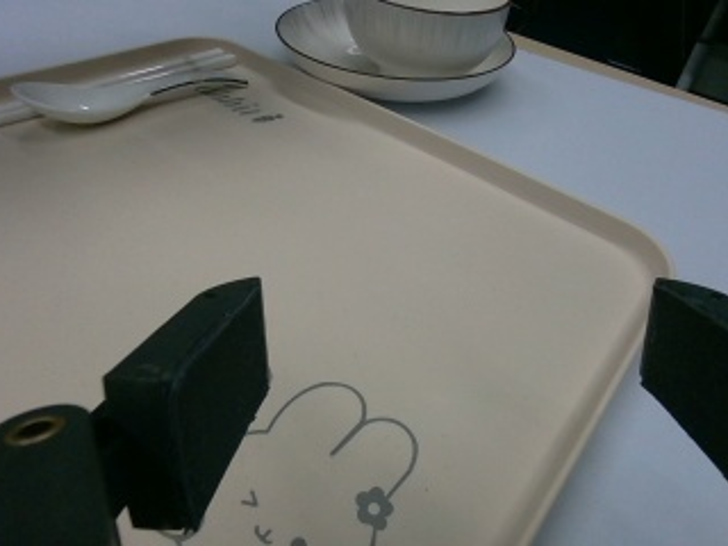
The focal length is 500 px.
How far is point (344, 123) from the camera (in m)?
0.32
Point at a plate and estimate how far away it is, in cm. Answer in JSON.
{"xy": [305, 28], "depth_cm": 40.2}
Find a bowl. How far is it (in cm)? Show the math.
Pixel: (422, 37)
Opposite edges: (353, 37), (501, 37)
Size in the image = 501 - 353 = 148 px
Actual size ≈ 10.2 cm
Depth = focal length * actual size / size in the image = 500 * 10.2 / 148 = 34.5 cm
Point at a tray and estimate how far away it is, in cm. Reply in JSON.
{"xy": [456, 283], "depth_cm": 22.7}
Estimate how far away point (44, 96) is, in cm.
29.6
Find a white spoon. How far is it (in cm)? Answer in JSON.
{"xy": [67, 103], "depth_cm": 29.4}
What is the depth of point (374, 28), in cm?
32.5
